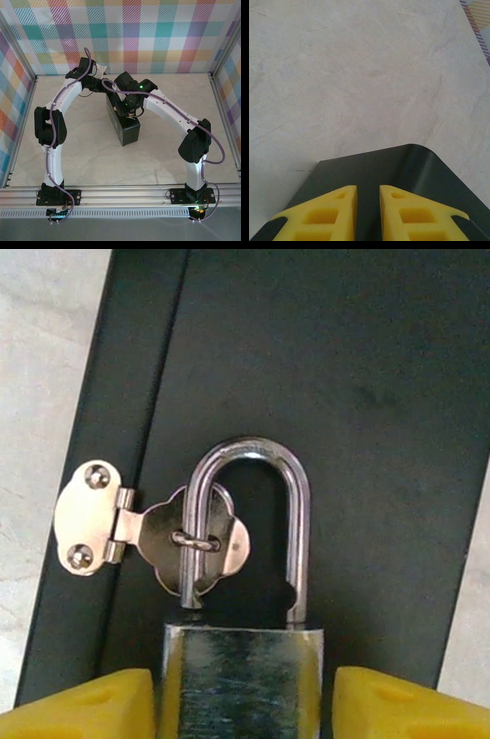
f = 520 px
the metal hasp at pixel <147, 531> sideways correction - 19 mm to the left
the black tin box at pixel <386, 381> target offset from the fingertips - 32 mm to the right, 46 mm up, 45 mm forward
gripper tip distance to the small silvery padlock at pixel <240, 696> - 8 mm
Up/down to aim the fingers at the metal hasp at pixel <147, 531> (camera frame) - up
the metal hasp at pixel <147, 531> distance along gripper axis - 22 mm
